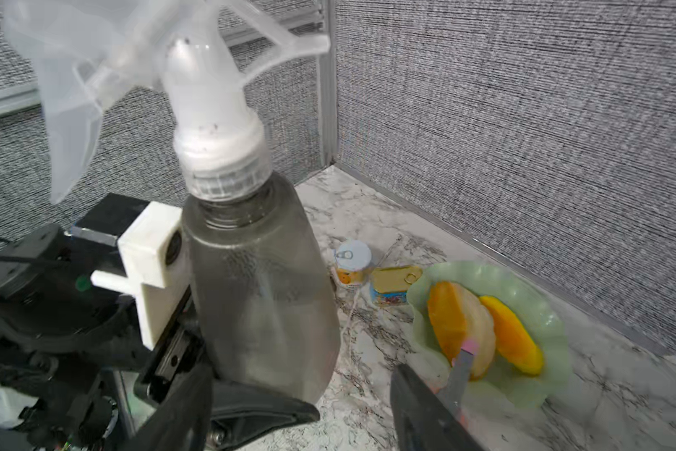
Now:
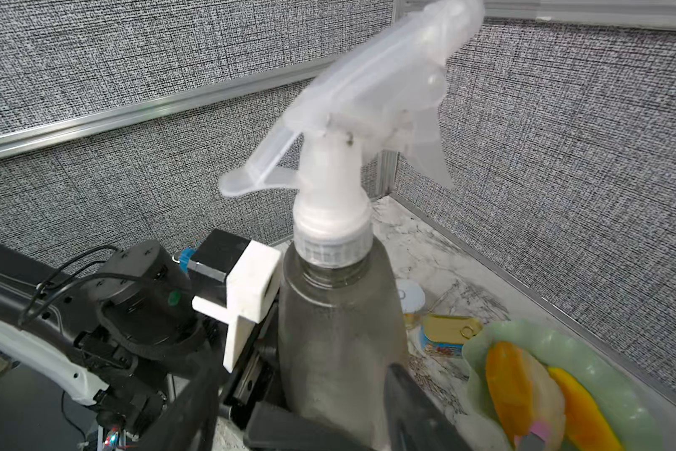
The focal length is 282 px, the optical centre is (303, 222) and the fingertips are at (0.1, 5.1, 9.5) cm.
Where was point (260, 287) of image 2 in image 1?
[158, 245]
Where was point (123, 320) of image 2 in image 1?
[21, 316]
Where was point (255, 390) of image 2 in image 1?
[181, 365]
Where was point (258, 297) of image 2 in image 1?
[157, 258]
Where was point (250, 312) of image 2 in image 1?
[153, 277]
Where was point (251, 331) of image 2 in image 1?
[175, 306]
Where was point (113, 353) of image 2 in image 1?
[29, 360]
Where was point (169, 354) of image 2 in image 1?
[86, 343]
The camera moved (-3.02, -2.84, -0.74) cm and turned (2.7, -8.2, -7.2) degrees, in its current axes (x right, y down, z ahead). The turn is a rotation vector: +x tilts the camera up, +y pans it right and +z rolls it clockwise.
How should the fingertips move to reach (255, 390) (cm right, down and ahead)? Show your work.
Match in image 1: (181, 365)
Lens distortion: small
With the camera's turn undone = (181, 365) rotated by (-2.7, 8.2, 7.2) degrees = (207, 360)
Parallax in x = 207 - 255 = -48 px
Pixels from centre = 207 - 303 = -96 px
Depth = (focal length * move right - pixels from centre * move ahead) / parallax = (282 * (-3.02) - (-96) * (-0.74)) / (-48) = (-851.64 - 71.04) / (-48) = -922.68 / (-48) = 19.2 cm
Right of the camera ~ -3.3 cm
Down from the camera ~ 10.7 cm
From the fingertips = (right, down, depth) - fingertips = (-3.3, 10.7, 19.2) - (0.1, 5.1, 9.5) = (-3.4, 5.6, 9.7) cm
Between the fingers? no
